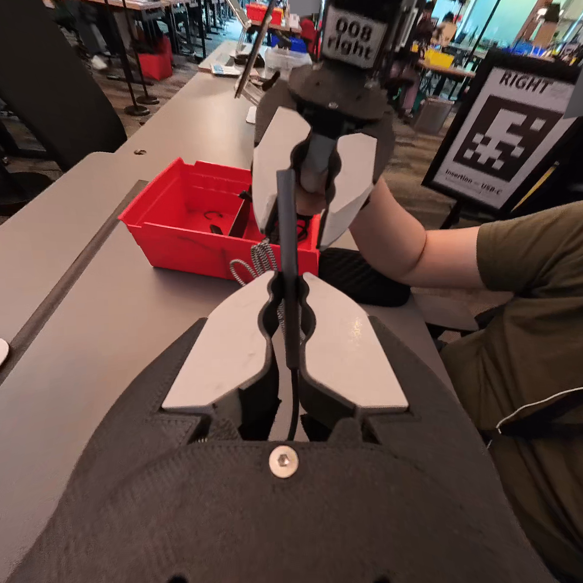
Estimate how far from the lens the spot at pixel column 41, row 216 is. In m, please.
0.465 metres
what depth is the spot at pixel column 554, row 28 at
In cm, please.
338.5 centimetres
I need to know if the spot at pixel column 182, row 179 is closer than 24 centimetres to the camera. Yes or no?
No
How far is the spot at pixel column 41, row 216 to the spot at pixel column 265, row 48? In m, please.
2.555 metres
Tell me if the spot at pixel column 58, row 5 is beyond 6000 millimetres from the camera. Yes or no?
No
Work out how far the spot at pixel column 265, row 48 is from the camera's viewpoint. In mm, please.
2103 millimetres
